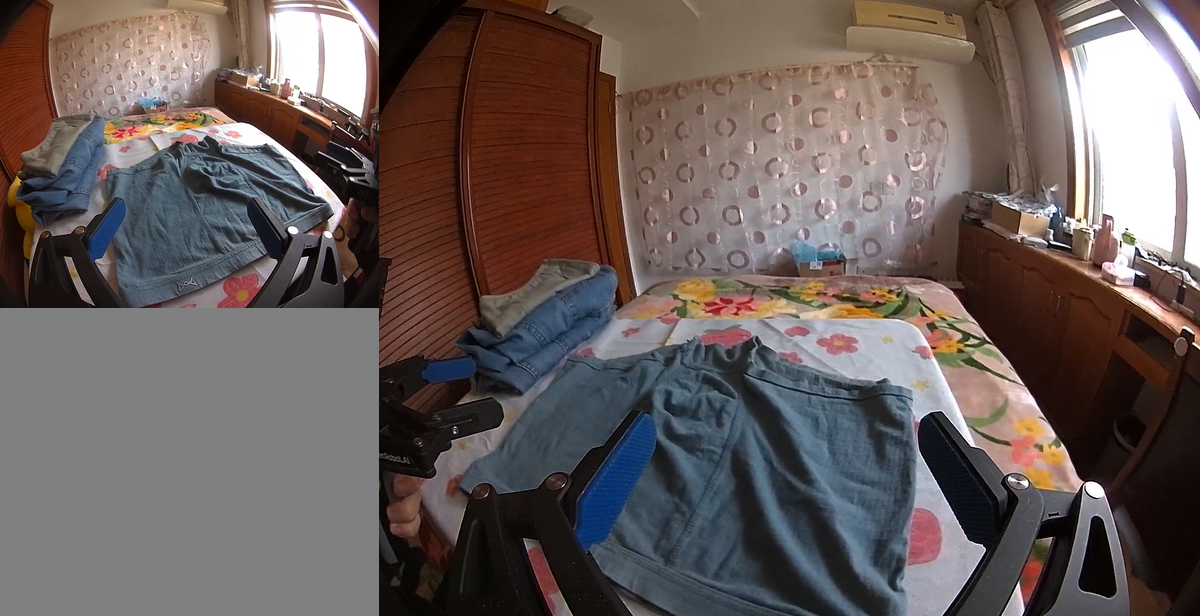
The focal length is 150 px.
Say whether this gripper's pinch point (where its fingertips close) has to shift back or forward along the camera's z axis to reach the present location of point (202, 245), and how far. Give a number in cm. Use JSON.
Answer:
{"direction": "forward", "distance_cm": 3.9}

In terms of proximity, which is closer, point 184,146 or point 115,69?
point 184,146

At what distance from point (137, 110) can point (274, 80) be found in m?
1.88

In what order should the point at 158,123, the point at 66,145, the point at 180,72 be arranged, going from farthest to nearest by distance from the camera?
the point at 180,72, the point at 158,123, the point at 66,145

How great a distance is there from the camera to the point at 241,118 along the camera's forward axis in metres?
1.75

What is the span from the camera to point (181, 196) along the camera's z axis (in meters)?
0.24

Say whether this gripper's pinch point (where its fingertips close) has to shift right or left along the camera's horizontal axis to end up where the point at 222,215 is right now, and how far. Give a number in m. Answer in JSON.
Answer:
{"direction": "right", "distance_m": 0.055}

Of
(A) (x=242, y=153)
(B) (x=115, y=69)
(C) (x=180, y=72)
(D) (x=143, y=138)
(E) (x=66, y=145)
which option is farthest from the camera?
(C) (x=180, y=72)

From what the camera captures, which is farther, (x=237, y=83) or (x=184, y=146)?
(x=237, y=83)

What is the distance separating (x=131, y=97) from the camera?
5.734 ft

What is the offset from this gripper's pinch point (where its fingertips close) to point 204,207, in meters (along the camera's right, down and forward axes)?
(0.028, 0.038, 0.089)

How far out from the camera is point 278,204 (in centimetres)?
21.2

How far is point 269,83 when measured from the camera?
143.6 centimetres

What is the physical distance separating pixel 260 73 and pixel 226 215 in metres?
2.05

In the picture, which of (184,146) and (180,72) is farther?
(180,72)

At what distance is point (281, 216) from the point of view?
0.633 ft

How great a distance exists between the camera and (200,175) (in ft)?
0.86

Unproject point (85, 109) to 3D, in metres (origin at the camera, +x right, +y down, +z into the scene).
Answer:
(-1.343, -0.682, 1.555)

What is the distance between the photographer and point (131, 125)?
1191 mm

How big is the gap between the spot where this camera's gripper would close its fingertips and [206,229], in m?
0.09

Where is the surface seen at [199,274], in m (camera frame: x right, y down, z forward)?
(0.016, 0.132, 0.134)

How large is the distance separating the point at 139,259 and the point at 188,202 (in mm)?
118

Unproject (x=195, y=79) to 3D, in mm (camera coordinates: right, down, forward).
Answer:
(135, -1157, 1894)

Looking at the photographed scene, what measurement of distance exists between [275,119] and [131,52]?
185.1cm

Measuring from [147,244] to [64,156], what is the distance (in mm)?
204

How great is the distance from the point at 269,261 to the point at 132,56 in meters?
2.10

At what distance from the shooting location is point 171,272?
0.455ft
